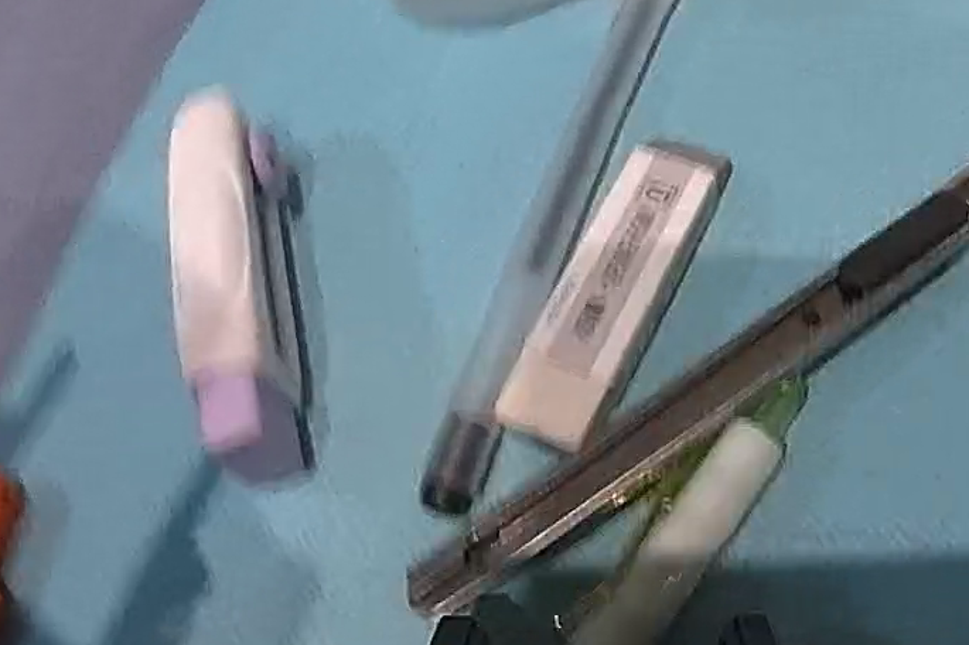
> Looking through the camera, how would the lead case at pixel [617, 297] have to move, left/right, up/down and forward/back, to end up at the correction tape at pixel [228, 269]?
(1) right 0.06 meters, up 0.01 meters and back 0.01 meters
(2) left 0.06 meters, up 0.01 meters and back 0.01 meters
(2)
> Seen in the photo, is the white-green pen at pixel [659, 583] positioned left or right of the correction tape at pixel [228, 269]?
(1) right
(2) left
(1)
> To head to the metal utility knife at pixel [730, 382], should the correction tape at pixel [228, 269] move down or up in the image?
(1) down
(2) up
(1)
> For moving the white-green pen at pixel [659, 583] to the lead case at pixel [617, 297], state the direction in the image: up or down.
(1) down
(2) up
(2)
> Is the metal utility knife at pixel [730, 382] to the right of the correction tape at pixel [228, 269] or to the left of it, in the image?
(1) left
(2) right
(2)
> Based on the photo, is the lead case at pixel [617, 297] narrow enough to grip with fingers that open to 0.04 meters?
(1) No
(2) Yes
(2)
